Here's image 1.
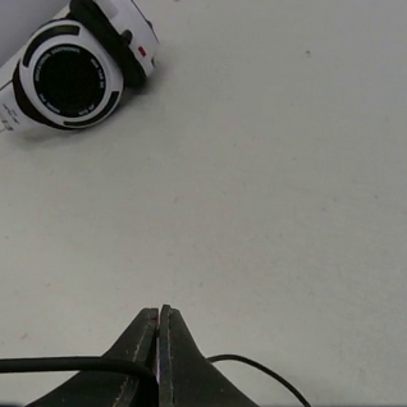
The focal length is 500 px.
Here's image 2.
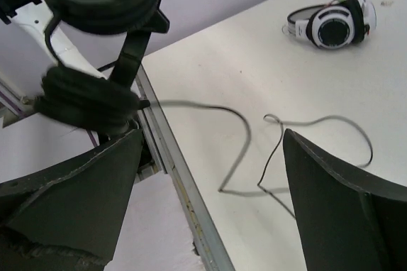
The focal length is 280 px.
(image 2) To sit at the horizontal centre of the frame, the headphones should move left.
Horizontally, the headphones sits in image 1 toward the left.
